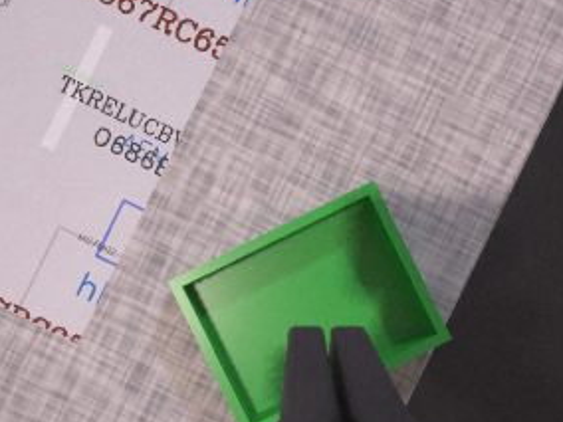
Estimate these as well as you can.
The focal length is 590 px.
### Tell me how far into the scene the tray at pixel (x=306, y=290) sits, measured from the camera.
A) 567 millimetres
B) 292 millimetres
B

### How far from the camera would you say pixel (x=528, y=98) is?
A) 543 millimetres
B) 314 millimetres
B

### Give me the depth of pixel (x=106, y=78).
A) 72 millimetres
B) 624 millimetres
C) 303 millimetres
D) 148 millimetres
C

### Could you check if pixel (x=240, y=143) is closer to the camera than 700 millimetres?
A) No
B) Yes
B

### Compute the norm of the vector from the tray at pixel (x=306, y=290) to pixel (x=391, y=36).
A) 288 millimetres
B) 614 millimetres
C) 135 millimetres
C

